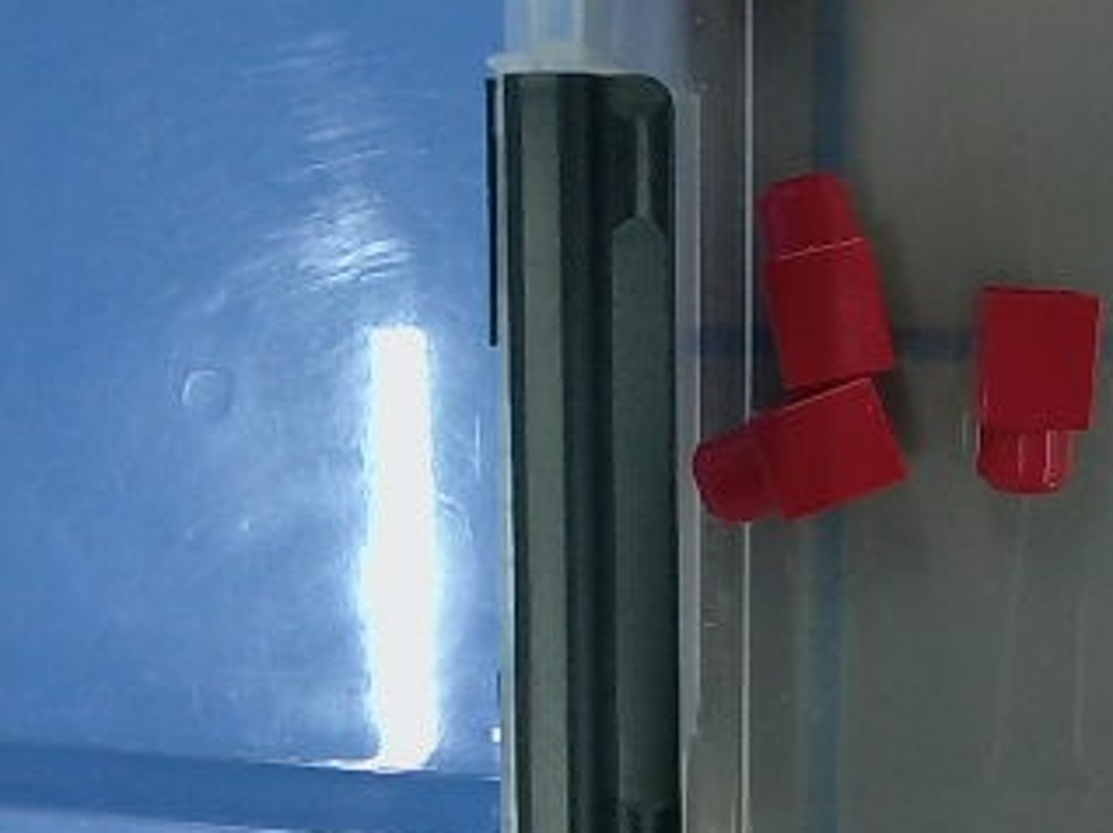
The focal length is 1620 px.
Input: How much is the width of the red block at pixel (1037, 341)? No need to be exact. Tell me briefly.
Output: The span of the red block at pixel (1037, 341) from edge to edge is 0.03 m.
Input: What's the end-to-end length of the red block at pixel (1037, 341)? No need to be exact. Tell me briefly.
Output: In real life, the red block at pixel (1037, 341) is about 0.06 m long.
